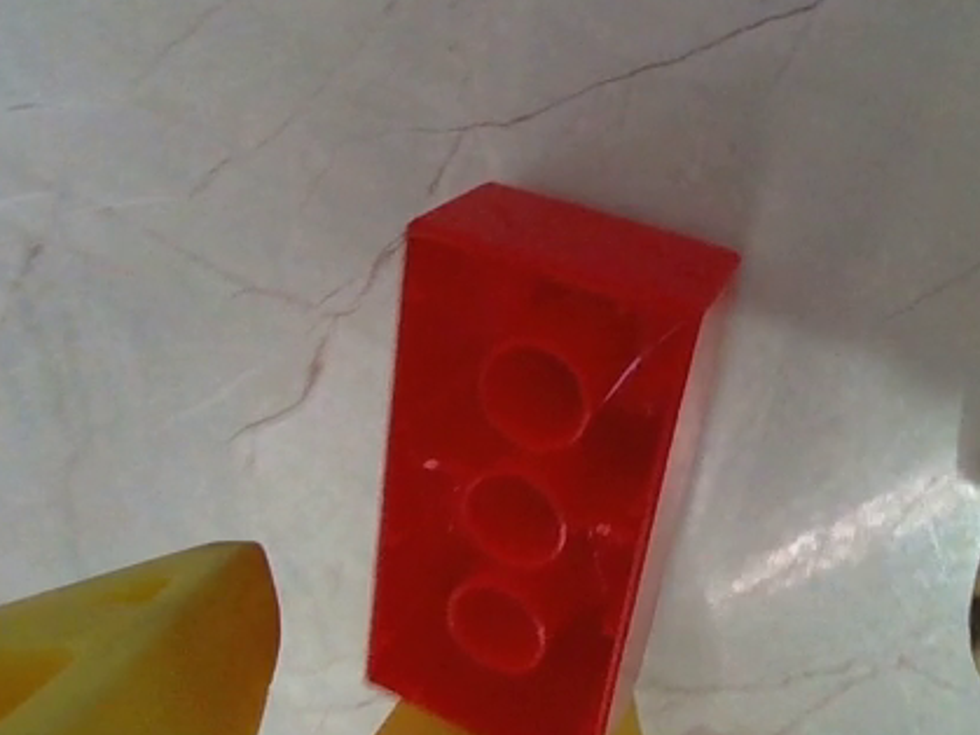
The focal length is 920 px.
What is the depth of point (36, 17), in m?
0.132
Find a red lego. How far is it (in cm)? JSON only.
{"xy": [555, 335], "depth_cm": 9.3}
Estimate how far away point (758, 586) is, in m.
0.119
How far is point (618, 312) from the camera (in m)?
0.091
